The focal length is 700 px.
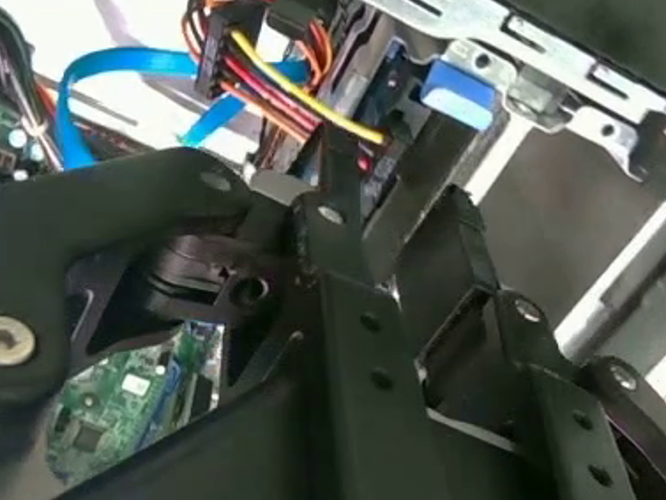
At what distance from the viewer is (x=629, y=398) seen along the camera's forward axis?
114mm

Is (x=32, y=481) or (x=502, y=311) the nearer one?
(x=32, y=481)

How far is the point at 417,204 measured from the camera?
18.3 centimetres

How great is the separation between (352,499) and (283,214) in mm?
62

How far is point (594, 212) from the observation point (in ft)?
0.703

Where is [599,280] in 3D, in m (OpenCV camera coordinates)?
(0.069, 0.008, 0.180)

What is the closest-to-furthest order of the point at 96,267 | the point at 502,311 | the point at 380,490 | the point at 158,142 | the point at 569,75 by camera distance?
1. the point at 380,490
2. the point at 96,267
3. the point at 502,311
4. the point at 569,75
5. the point at 158,142

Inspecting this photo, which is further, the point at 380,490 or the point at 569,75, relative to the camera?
the point at 569,75

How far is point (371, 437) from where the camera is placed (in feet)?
0.242

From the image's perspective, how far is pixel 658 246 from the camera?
6.73 inches

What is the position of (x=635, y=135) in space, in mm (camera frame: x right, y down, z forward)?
(73, -28, 166)

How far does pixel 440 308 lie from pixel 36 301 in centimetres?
7.7

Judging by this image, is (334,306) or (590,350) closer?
(334,306)

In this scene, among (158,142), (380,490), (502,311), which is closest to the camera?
(380,490)

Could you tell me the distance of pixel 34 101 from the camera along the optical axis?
248 millimetres

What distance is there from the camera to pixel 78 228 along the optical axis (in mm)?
88

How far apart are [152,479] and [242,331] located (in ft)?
0.156

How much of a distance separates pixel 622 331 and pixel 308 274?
0.108 metres

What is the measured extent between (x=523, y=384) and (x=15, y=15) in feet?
0.953

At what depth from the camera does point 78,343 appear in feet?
0.306

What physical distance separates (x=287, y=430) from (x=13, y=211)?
0.042 meters

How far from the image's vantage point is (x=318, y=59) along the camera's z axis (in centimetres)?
21.4

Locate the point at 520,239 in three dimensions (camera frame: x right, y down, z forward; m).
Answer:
(0.072, -0.004, 0.267)
